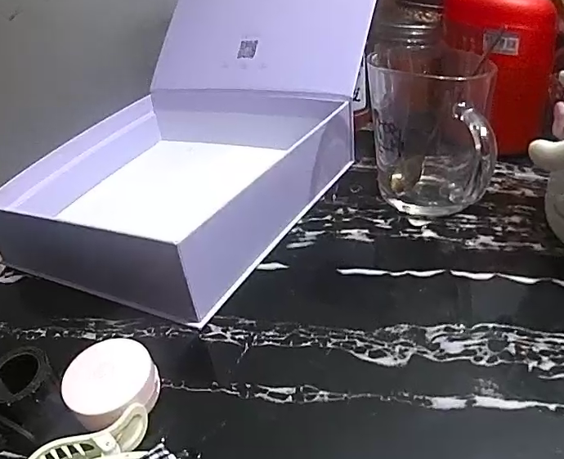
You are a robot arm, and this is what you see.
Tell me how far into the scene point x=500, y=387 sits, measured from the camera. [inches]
8.9in
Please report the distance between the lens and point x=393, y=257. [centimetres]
32.3cm
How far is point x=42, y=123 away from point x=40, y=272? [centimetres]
50.3cm
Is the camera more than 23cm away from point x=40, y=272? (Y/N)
Y
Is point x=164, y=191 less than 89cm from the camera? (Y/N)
Y
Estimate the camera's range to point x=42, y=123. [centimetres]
75.7cm
